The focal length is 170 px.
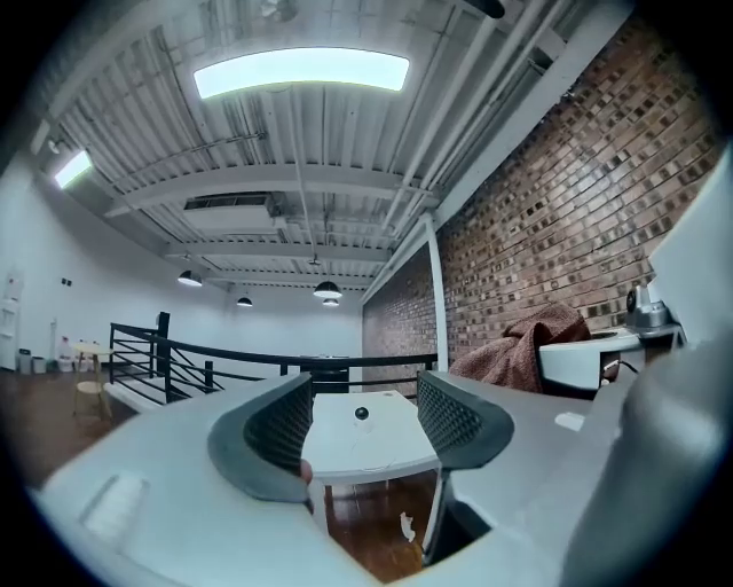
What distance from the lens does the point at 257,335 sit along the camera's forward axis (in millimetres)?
5050

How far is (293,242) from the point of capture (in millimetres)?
3338

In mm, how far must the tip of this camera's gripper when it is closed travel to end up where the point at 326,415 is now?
957

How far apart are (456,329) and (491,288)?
55.2 centimetres

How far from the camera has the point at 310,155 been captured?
1.55m

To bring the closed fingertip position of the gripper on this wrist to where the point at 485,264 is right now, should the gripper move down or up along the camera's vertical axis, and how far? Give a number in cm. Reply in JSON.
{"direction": "up", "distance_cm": 25.0}

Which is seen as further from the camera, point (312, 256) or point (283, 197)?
point (312, 256)

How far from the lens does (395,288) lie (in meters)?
3.32

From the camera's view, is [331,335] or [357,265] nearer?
[357,265]

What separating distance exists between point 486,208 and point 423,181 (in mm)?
644

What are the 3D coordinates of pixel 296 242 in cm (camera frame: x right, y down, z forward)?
(-142.6, -95.6, 334.7)

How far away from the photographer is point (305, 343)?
5269 millimetres

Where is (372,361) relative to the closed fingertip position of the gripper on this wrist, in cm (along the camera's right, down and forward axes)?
(5.8, 62.8, 144.3)

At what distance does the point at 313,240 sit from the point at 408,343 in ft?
7.16

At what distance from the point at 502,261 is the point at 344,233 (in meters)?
2.36

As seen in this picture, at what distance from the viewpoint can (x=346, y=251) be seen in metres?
3.49

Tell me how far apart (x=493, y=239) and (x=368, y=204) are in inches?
68.50

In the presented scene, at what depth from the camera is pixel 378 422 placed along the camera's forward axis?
0.72 meters

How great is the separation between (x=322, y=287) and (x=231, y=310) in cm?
442.6

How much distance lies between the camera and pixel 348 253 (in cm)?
348.8

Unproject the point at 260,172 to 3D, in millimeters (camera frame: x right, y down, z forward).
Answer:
(-1150, -1277, 1514)

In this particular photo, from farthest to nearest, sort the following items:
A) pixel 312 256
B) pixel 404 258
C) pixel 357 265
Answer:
pixel 357 265 → pixel 312 256 → pixel 404 258

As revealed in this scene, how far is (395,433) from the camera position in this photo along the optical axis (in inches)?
23.87

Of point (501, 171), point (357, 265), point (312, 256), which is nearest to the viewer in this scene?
point (501, 171)

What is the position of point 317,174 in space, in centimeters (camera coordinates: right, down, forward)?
(-50.7, -121.2, 161.0)

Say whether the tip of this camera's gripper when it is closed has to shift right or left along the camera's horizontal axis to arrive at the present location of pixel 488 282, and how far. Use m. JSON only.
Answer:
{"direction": "right", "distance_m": 0.934}

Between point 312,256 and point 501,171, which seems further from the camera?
point 312,256
